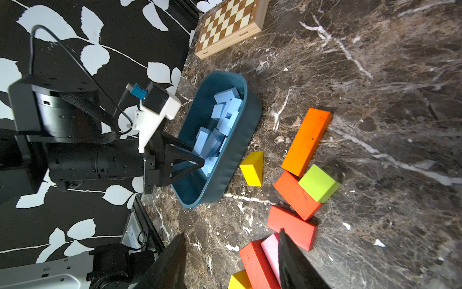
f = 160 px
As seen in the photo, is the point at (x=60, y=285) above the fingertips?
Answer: No.
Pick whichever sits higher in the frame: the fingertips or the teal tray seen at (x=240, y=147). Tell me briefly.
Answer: The teal tray seen at (x=240, y=147) is higher in the frame.
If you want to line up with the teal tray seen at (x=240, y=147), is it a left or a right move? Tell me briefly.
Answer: I'd say right.
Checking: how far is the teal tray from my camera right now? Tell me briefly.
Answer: It's about 29.1 centimeters away.
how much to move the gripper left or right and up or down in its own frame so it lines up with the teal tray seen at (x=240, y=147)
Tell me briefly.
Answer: You'd move 1.8 centimeters right and 4.1 centimeters down.
